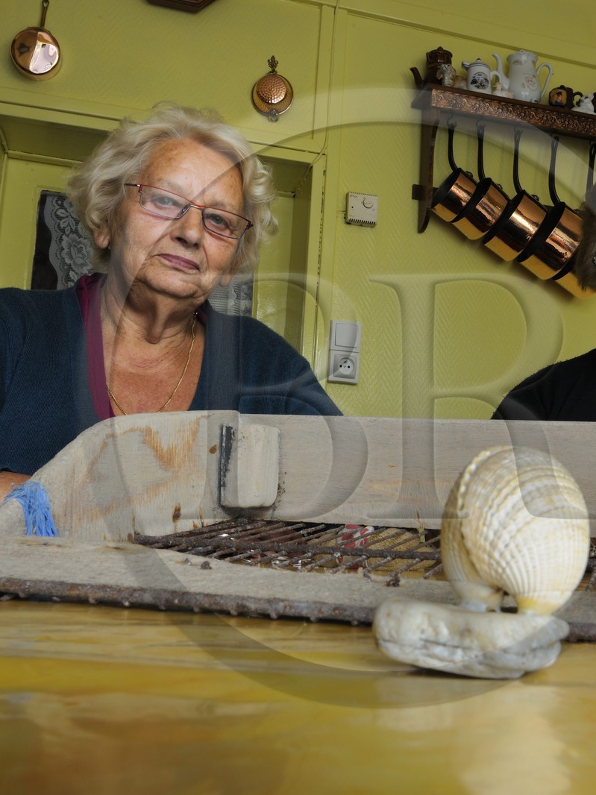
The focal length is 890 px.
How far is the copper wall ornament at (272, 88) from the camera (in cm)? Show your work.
Endpoints: (273, 55), (274, 122)
Actual size ≈ 16.7 cm
Apparent size = √((274 - 273)² + (122 - 55)²) = 67 px
Depth = focal length × actual size / apparent size = 890 × 16.7 / 67 = 221.8 cm
